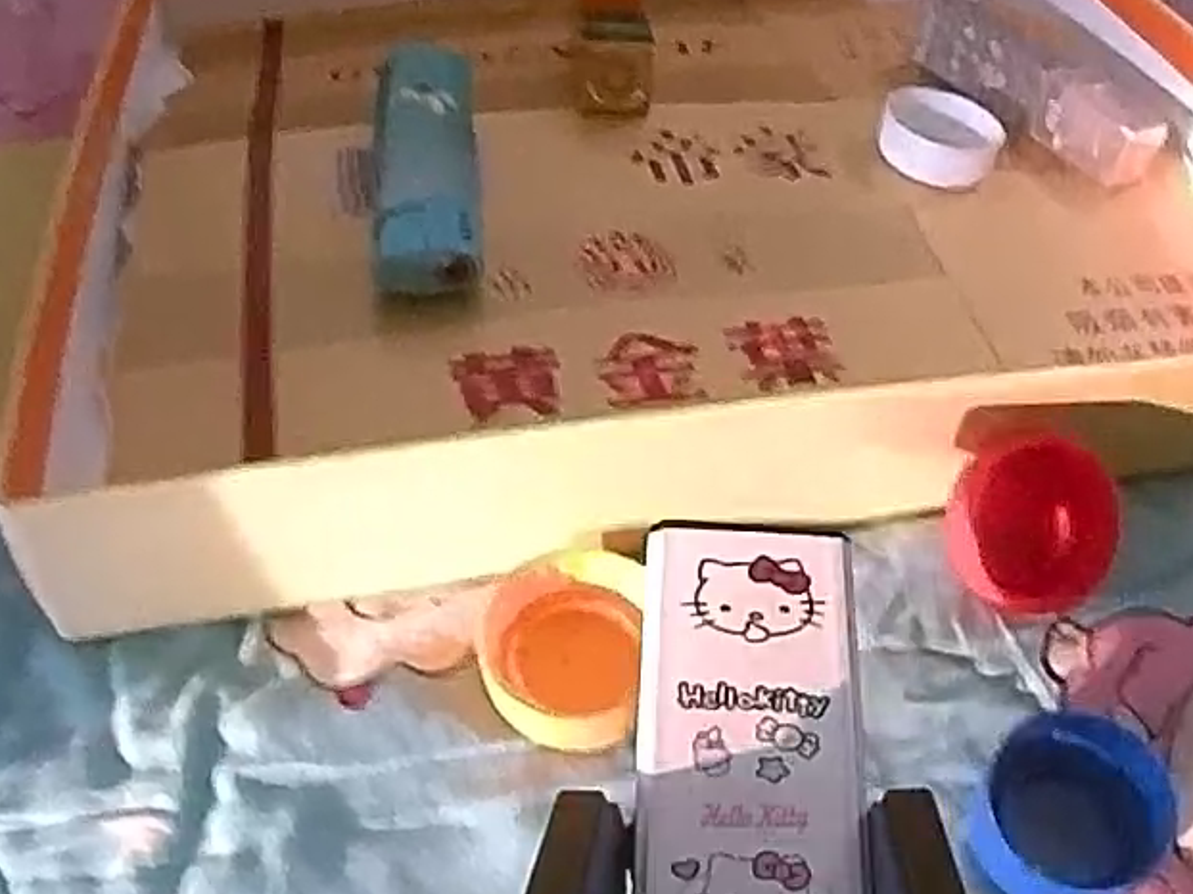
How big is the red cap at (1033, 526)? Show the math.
Physical size: about 3.0 cm
Endpoints: (1033, 436), (1033, 616)
Size in the image = 616 - 436 = 180 px
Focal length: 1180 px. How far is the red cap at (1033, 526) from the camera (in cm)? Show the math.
Distance = focal length * physical size / size in the image = 1180 * 3.0 / 180 = 19.7 cm
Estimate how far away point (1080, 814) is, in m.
0.167
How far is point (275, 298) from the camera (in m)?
0.222
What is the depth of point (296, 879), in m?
0.150
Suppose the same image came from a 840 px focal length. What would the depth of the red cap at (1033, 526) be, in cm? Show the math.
Distance = focal length * physical size / size in the image = 840 * 3.0 / 180 = 14.0 cm
